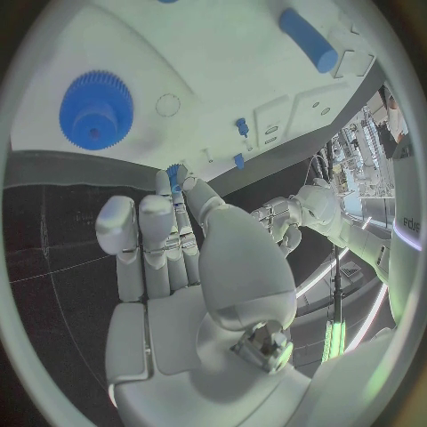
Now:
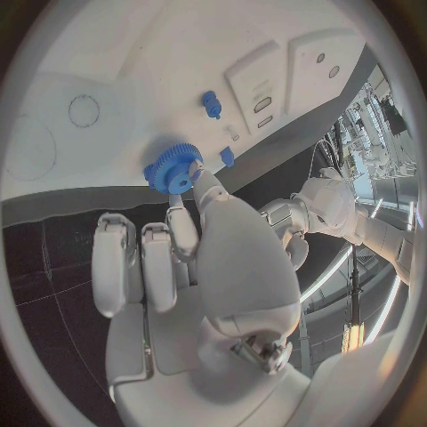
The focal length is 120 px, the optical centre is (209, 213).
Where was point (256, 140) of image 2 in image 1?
[260, 151]
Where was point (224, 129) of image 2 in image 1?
[242, 142]
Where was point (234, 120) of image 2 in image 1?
[250, 137]
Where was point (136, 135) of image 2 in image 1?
[190, 133]
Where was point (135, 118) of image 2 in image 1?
[196, 123]
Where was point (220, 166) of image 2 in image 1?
[231, 166]
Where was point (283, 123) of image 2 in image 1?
[282, 142]
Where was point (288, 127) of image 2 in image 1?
[286, 145]
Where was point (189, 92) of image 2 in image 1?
[232, 117]
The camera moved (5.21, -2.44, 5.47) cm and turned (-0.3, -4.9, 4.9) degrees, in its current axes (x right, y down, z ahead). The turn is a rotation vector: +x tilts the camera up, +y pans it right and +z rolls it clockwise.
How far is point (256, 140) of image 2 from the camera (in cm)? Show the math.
In image 1: (260, 151)
Lens distortion: too large to triangulate
Estimated depth ≈ 21.7 cm
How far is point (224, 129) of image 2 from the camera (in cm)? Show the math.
In image 1: (242, 142)
Lens distortion: too large to triangulate
Estimated depth ≈ 15.5 cm
